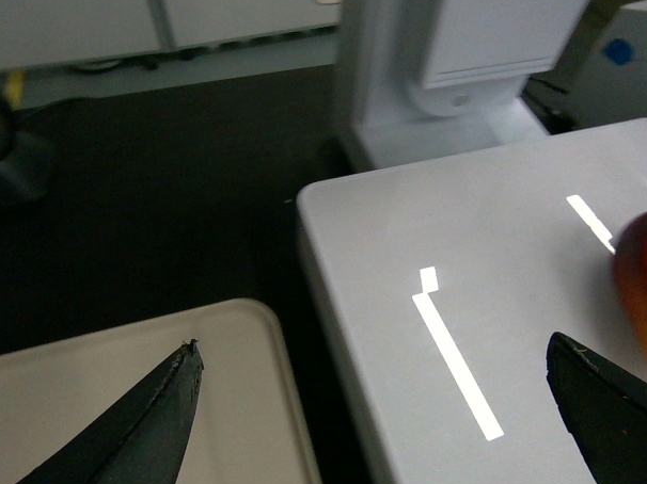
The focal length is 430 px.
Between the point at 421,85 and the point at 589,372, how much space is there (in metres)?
0.296

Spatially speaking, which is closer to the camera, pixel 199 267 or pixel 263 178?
pixel 199 267

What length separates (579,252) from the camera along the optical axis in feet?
0.975

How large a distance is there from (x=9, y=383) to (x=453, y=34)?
1.363 ft

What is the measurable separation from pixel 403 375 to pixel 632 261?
0.153 metres

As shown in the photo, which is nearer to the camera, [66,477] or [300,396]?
[66,477]

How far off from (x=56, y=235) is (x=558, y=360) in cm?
43.6

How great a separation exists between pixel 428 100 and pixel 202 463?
342mm

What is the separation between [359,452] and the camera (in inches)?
11.53

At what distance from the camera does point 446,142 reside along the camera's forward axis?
410 mm

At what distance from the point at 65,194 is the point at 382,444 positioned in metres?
0.391

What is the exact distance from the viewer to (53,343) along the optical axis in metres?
0.333

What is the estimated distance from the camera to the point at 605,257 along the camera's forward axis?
0.966 ft

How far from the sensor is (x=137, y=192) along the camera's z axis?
0.441m

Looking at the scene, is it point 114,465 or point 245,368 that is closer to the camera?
point 114,465

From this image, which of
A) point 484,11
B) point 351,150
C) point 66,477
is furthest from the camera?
point 351,150

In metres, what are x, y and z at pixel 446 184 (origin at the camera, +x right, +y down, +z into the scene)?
(0.097, -0.045, 0.337)

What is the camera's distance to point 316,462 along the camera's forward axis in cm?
28.9

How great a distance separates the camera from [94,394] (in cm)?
31.7

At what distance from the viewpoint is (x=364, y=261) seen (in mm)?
291

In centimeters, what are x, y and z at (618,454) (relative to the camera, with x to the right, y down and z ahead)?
(5.5, 4.0, 7.7)

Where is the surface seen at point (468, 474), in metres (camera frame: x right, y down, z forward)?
(0.074, 0.120, 0.214)

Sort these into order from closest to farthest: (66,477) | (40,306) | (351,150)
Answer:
(66,477)
(40,306)
(351,150)
